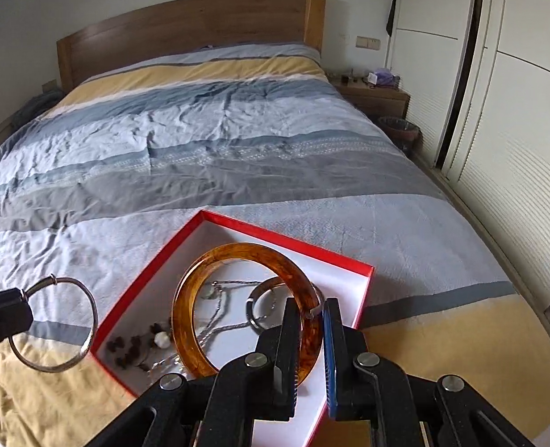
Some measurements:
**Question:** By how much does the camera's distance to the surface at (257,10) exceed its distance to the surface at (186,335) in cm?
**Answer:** ~116.6 cm.

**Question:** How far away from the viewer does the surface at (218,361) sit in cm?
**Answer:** ~22.1 cm.

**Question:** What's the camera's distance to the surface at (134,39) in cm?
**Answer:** ~128.9 cm.

